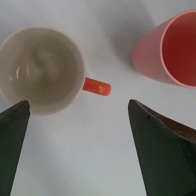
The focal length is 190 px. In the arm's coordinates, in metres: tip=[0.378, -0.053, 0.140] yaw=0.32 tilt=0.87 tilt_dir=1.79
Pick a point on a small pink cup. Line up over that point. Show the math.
Small pink cup: pixel (188, 49)
Going straight down, the gripper lands at: (75, 100)
Gap right in the image ≈ 0.150 m
Gap up in the image ≈ 0.057 m
Image right, in the arm's axes = (cos(yaw), sin(yaw)) = (cos(0.32), sin(0.32)) = (0.949, 0.315)
Image up, in the arm's axes = (-sin(yaw), cos(yaw)) = (-0.315, 0.949)
Move = gap right × image right + gap up × image up = 0.150 × (0.949, 0.315) + 0.057 × (-0.315, 0.949) = (0.124, 0.101) m
Target = tip + move = (0.378, -0.053) + (0.124, 0.101) = (0.502, 0.048) m
Length of the move = √(0.124² + 0.101²) = 0.160 m
Lined up before moving (within 0.02 m)? 0.160 ≥ 0.02, so no
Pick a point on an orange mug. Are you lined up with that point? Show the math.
Orange mug: pixel (39, 70)
Going straight down, the gripper lands at: (75, 100)
Gap right in the image ≈ -0.042 m
Gap up in the image ≈ 0.033 m
Image right, in the arm's axes = (cos(yaw), sin(yaw)) = (cos(0.32), sin(0.32)) = (0.949, 0.315)
Image up, in the arm's axes = (-sin(yaw), cos(yaw)) = (-0.315, 0.949)
Move = gap right × image right + gap up × image up = -0.042 × (0.949, 0.315) + 0.033 × (-0.315, 0.949) = (-0.050, 0.018) m
Target = tip + move = (0.378, -0.053) + (-0.050, 0.018) = (0.328, -0.035) m
Length of the move = √((-0.050)² + 0.018²) = 0.053 m
Lined up (within 0.02 m)? 0.053 ≥ 0.02, so no
